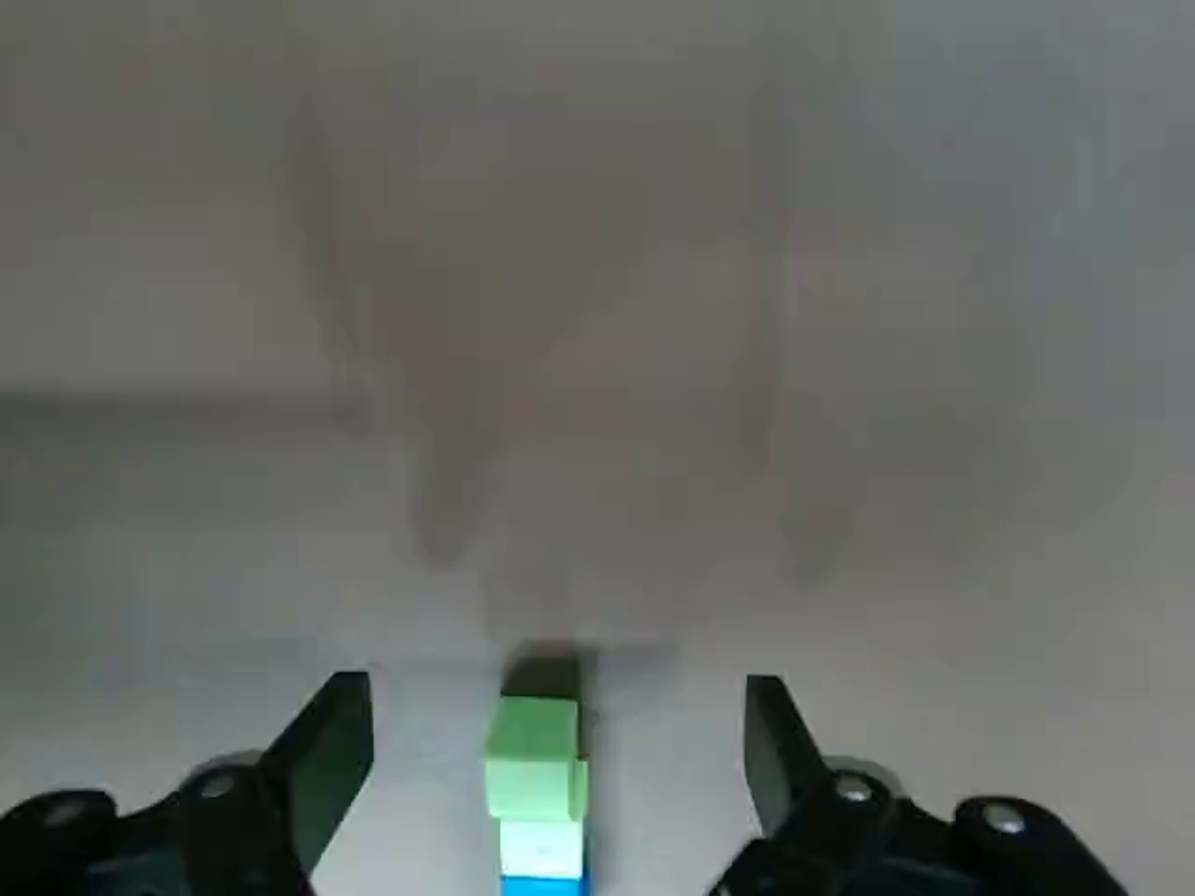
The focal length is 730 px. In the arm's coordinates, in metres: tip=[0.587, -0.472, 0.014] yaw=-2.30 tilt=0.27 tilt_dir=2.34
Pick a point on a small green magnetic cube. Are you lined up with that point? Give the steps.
Small green magnetic cube: at (533, 784)
Where the gripper would land: (568, 645)
Error right in the image ≈ -0.007 m
Error up in the image ≈ -0.021 m
Image right, in the arm's axes = (cos(yaw), sin(yaw)) = (cos(-2.30), sin(-2.30)) = (-0.666, -0.746)
Image up, in the arm's axes = (-sin(yaw), cos(yaw)) = (0.746, -0.666)
Move = error right × image right + error up × image up = -0.007 × (-0.666, -0.746) + (-0.021) × (0.746, -0.666) = (-0.011, 0.019) m
Goal = tip + move = (0.587, -0.472) + (-0.011, 0.019) = (0.576, -0.453) m
Length of the move = √((-0.011)² + 0.019²) = 0.022 m
Lined up (within 0.02 m)? 0.022 ≥ 0.02, so no
